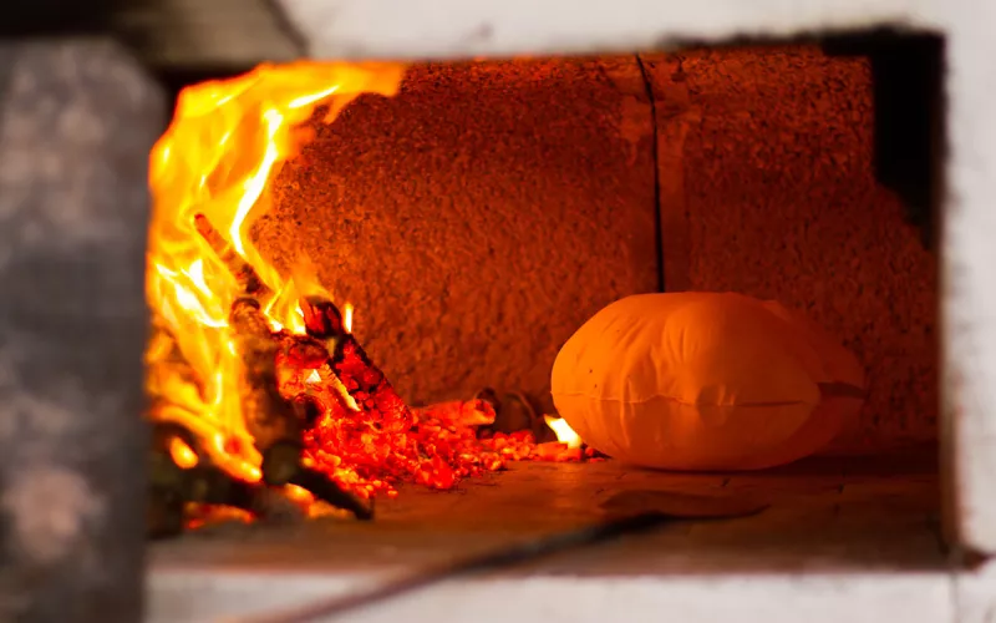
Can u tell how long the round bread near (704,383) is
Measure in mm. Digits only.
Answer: 220
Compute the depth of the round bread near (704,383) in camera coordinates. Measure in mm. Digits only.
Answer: 1118
